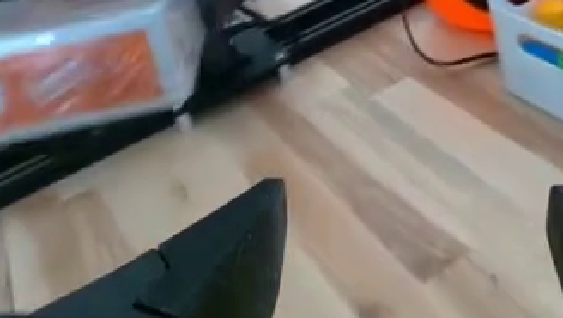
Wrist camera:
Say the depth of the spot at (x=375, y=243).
Approximately 37.1cm
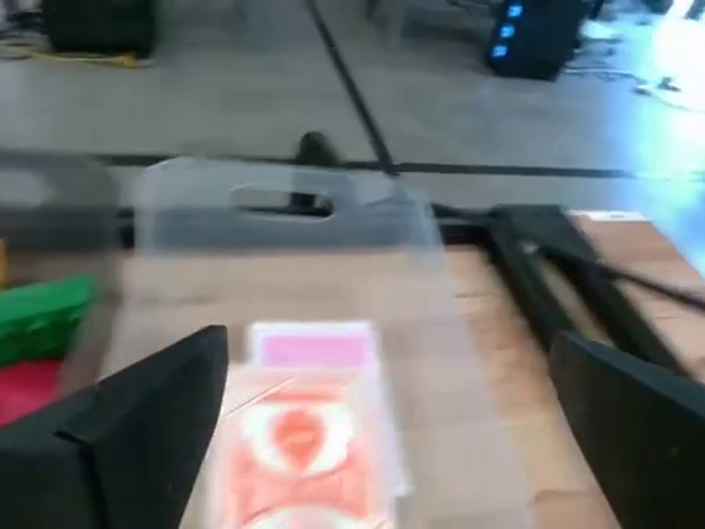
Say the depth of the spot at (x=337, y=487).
Approximately 17.8cm
